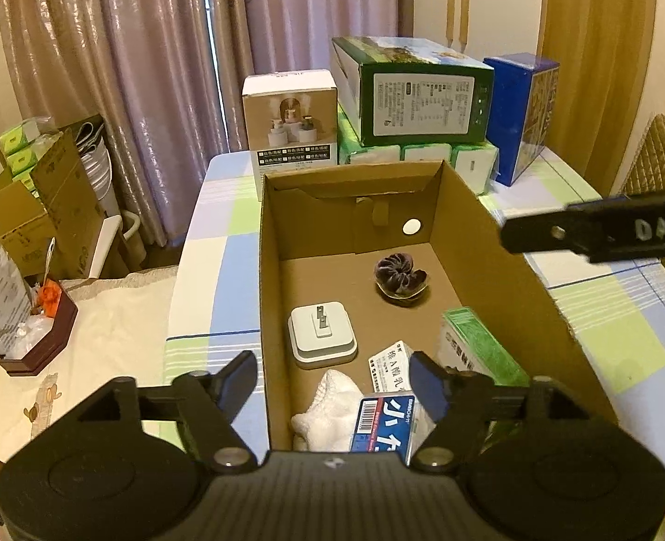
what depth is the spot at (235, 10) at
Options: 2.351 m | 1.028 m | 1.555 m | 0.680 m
1.028 m

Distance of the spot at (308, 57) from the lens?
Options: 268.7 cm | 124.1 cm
124.1 cm

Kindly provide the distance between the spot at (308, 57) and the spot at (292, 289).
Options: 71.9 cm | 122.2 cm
122.2 cm

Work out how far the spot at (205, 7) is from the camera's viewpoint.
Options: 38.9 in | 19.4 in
38.9 in

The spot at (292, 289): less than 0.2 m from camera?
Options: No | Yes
No

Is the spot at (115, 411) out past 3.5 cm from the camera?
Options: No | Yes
Yes

